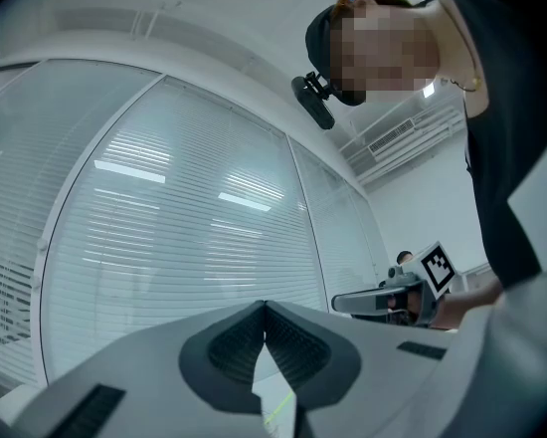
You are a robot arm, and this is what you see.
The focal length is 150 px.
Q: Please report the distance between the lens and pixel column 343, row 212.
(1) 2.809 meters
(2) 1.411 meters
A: (2)
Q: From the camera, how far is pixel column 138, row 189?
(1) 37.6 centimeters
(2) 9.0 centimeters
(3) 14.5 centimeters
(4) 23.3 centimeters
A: (1)
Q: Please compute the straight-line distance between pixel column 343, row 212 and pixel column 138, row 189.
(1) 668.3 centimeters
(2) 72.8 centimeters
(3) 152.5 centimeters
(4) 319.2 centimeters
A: (3)
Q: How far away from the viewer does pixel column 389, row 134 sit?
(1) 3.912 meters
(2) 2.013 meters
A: (2)
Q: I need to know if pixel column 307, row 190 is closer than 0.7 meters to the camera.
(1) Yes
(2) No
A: (2)
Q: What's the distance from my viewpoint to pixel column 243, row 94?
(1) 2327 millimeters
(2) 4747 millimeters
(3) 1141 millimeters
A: (3)
